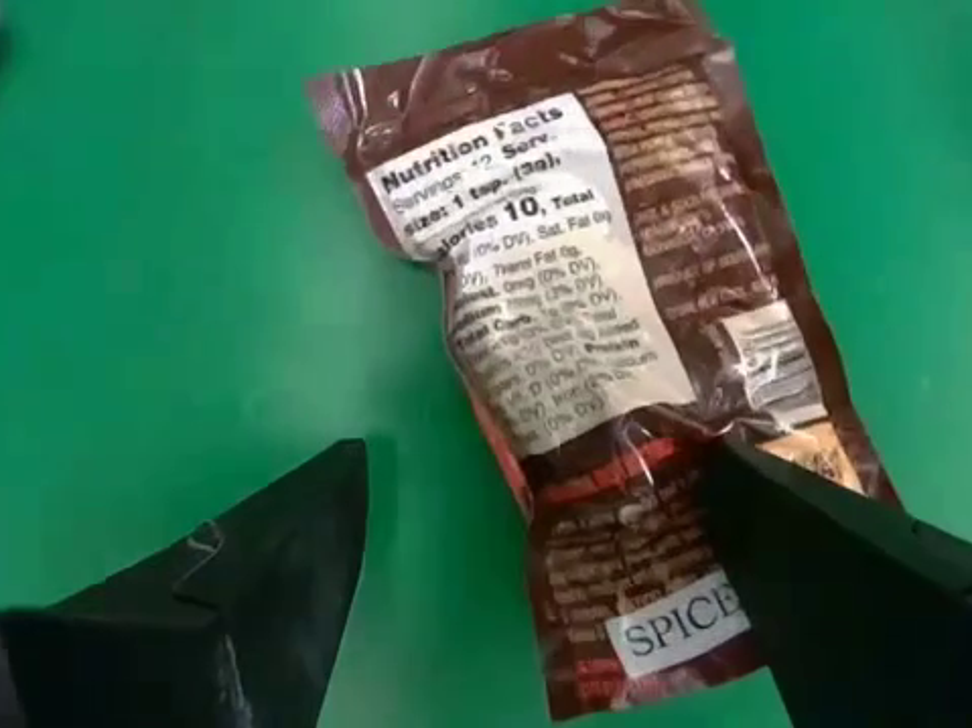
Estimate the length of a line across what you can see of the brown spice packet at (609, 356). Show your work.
True size ≈ 6.2 cm
Edges: (474, 406), (807, 283)
Size in pixels = √((807 - 474)² + (406 - 283)²) = 355 px
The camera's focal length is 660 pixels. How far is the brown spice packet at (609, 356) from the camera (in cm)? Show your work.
Depth = focal length · true size / size in pixels = 660 · 6.2 / 355 = 11.5 cm
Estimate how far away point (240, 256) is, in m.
0.12
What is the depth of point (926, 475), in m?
0.13
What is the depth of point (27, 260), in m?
0.12
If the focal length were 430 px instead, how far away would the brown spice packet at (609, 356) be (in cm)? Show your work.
Depth = focal length · true size / size in pixels = 430 · 6.2 / 355 = 7.5 cm
